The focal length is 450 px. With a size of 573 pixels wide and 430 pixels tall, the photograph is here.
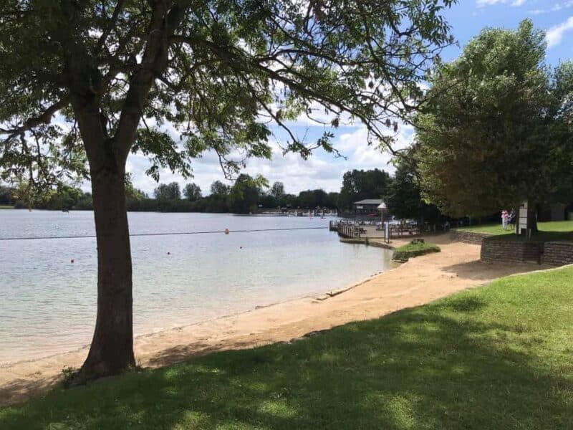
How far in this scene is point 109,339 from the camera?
6461 millimetres

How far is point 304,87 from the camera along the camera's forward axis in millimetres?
8055

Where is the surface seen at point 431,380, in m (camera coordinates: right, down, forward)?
(1.33, 1.51, 4.12)

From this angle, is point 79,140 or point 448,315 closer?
point 448,315

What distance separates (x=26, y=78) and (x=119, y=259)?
9.56ft

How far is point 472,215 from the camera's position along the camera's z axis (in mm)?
17578

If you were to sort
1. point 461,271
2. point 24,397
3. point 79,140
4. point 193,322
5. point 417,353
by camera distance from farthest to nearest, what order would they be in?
1. point 461,271
2. point 193,322
3. point 79,140
4. point 24,397
5. point 417,353

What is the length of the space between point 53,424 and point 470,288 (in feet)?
27.8

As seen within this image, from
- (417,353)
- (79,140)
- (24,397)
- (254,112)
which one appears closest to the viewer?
(417,353)

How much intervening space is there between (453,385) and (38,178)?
9.56 m

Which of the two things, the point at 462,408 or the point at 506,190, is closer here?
the point at 462,408

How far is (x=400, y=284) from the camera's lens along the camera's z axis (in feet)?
47.9

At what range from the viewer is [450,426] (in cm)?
319

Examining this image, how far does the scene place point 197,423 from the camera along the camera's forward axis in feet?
11.3

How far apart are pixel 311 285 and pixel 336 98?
40.9 feet

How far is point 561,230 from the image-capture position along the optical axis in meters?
20.3

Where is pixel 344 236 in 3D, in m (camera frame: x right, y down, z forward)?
(6.53, 2.39, 51.06)

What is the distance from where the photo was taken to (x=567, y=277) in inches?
362

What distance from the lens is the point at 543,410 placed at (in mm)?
3400

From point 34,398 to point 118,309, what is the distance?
4.80 feet

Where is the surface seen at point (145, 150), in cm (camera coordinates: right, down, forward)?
(-308, -140, 981)

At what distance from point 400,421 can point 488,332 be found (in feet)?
10.1
